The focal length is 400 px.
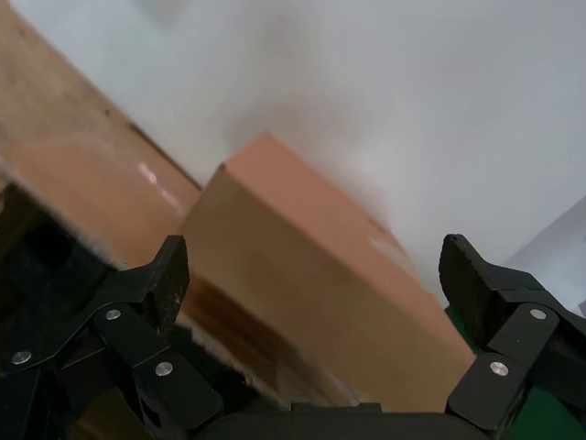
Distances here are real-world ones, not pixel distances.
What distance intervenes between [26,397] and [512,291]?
12.8cm

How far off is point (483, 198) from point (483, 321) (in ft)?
0.768

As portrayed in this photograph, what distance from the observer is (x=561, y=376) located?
102 millimetres

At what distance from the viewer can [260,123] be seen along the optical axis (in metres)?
0.312

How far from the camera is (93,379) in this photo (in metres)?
0.098

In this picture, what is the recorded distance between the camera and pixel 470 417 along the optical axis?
0.075 metres

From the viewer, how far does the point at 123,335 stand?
9.7cm

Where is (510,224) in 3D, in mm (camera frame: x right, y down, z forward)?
(185, 4, 343)

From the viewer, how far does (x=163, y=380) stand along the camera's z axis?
0.083m

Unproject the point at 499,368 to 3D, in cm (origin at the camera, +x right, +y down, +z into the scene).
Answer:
(4.5, 3.3, 8.7)

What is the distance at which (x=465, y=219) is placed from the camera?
341 mm

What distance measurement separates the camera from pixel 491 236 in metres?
0.346

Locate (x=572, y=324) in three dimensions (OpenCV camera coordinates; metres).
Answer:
(0.073, 0.027, 0.105)

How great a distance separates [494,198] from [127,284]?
309mm

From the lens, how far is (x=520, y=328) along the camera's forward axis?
0.331 feet
